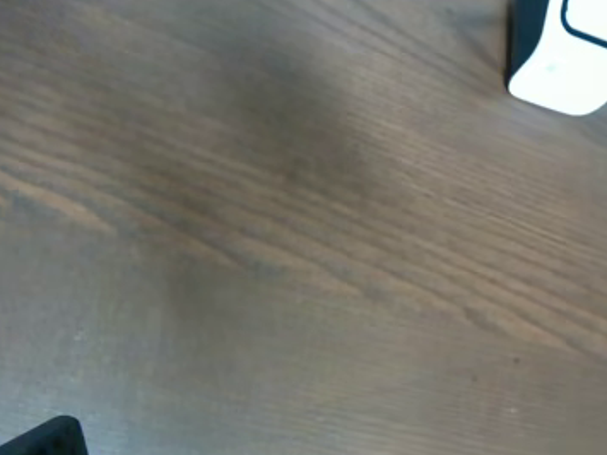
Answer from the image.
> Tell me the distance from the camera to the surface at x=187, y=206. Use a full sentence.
Measured from the camera, the surface at x=187, y=206 is 0.361m away.
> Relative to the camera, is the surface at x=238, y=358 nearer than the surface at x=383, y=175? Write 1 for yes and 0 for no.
1
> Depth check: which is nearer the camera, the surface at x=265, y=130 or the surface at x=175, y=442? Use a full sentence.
Measured from the camera, the closer of the surface at x=265, y=130 and the surface at x=175, y=442 is the surface at x=175, y=442.
